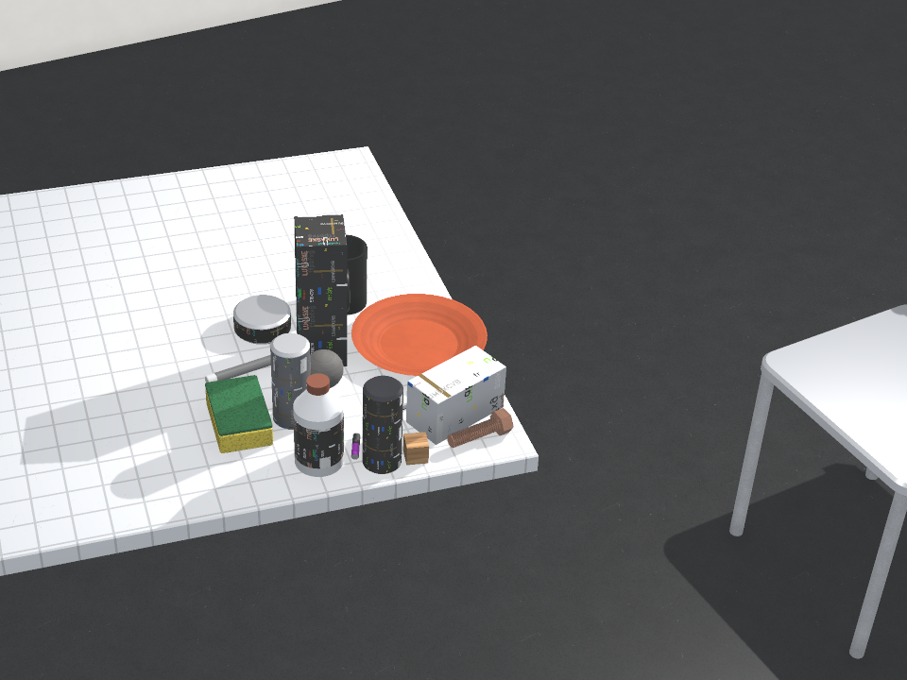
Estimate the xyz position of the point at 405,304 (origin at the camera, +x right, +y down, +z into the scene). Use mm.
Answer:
(-73, -54, 2406)

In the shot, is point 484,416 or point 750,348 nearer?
point 484,416

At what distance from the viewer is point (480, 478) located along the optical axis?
2.16 m

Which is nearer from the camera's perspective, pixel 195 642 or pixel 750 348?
pixel 195 642

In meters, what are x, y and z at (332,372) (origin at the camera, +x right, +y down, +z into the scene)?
(-0.171, 0.046, 2.228)

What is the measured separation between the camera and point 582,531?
3331mm

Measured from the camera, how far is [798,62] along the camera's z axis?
5067 millimetres

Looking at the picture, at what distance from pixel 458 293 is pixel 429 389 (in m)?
1.85

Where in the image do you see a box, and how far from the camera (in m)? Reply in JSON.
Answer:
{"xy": [455, 394], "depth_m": 2.149}

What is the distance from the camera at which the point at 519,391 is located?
369.1 cm

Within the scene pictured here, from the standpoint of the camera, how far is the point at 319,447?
208.3cm

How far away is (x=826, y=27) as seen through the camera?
207.71 inches

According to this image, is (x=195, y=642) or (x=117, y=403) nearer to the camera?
(x=117, y=403)

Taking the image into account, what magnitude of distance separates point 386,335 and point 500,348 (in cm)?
147.3

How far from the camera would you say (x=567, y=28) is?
519.2 centimetres

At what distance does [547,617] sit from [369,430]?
117.7cm

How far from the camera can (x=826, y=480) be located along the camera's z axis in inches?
137.37

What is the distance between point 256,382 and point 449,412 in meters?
0.28

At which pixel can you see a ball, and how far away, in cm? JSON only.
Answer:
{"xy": [327, 365], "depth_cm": 222.6}
